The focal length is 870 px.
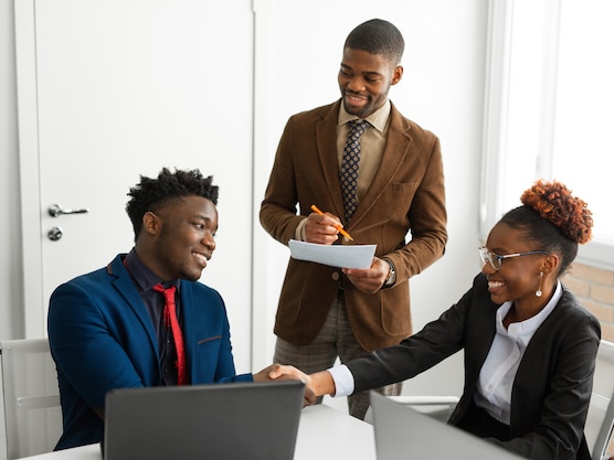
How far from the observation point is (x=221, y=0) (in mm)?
3410

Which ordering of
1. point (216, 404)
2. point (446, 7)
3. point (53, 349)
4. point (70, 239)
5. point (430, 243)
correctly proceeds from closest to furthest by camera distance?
point (216, 404) < point (53, 349) < point (430, 243) < point (70, 239) < point (446, 7)

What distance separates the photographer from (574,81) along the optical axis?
3.77 m

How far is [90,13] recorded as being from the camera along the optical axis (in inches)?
124

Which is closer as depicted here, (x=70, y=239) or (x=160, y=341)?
(x=160, y=341)

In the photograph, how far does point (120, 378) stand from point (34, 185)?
4.49ft

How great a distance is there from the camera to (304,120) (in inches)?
109

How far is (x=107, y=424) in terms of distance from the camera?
4.62 feet

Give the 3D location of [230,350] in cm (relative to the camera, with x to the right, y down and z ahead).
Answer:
(-20, 32, 230)

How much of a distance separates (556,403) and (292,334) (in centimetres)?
94

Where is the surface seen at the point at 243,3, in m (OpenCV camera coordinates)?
(-0.25, -0.90, 3.46)

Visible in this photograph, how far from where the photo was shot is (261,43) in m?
3.50

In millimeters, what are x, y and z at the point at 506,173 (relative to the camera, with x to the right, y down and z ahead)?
(899, -254, 3946)

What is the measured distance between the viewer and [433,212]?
8.94 ft

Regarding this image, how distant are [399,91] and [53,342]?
7.27 feet

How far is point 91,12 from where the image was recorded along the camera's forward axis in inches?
124

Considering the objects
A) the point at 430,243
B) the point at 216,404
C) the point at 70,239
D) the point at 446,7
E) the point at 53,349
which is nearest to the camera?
the point at 216,404

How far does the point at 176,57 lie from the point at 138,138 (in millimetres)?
344

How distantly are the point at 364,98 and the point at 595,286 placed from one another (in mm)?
1499

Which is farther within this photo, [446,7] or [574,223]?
[446,7]

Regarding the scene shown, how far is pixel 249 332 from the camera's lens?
3.70 meters

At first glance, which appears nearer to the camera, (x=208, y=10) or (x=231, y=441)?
(x=231, y=441)

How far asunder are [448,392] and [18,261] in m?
2.07
